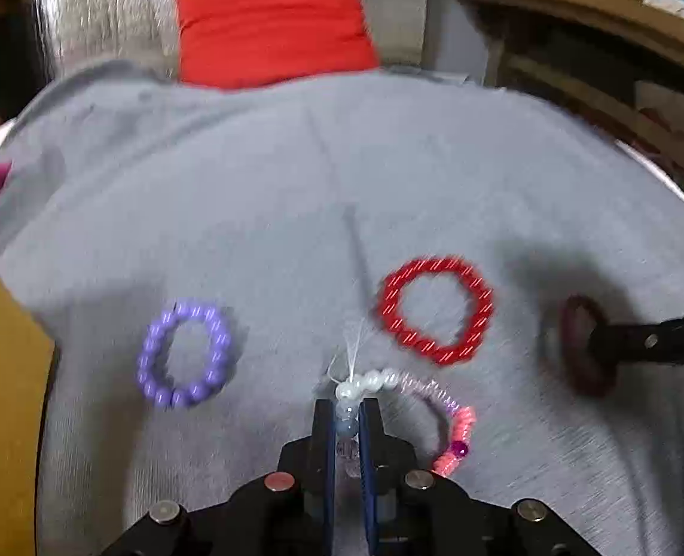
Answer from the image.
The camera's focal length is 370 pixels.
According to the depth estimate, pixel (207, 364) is sixteen centimetres from the camera.
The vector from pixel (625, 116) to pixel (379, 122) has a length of sixty-two centimetres.
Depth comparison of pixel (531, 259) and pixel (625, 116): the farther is pixel (625, 116).
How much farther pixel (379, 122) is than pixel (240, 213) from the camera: thirteen centimetres.
